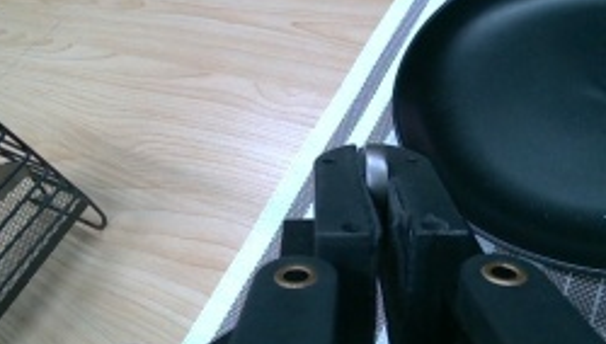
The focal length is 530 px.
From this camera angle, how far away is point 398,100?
0.284 metres

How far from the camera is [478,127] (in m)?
0.278

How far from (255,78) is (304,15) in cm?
6.8

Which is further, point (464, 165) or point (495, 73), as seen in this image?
point (495, 73)

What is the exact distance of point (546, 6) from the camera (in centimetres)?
30.5

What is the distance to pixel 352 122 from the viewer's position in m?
0.324

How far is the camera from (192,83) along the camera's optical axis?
39.8 centimetres

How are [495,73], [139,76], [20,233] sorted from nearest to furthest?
[495,73], [20,233], [139,76]

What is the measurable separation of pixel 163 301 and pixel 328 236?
9.55 inches

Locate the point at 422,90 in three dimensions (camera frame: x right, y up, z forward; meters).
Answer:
(0.067, 0.046, 0.292)

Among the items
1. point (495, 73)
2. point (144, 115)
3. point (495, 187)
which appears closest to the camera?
point (495, 187)

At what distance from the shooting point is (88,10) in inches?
20.38

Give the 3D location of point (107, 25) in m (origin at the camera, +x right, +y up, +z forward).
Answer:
(-0.180, 0.136, 0.489)

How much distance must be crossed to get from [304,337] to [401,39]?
0.317 meters

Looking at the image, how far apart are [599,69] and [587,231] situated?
0.101m

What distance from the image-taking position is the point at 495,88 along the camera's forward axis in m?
0.288

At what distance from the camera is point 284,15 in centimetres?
40.8

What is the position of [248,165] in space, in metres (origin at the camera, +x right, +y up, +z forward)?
(-0.034, 0.004, 0.332)

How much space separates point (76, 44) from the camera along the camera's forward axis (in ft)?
1.596

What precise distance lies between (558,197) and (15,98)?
442mm

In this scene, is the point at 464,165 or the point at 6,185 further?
the point at 6,185

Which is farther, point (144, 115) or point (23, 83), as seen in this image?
point (23, 83)
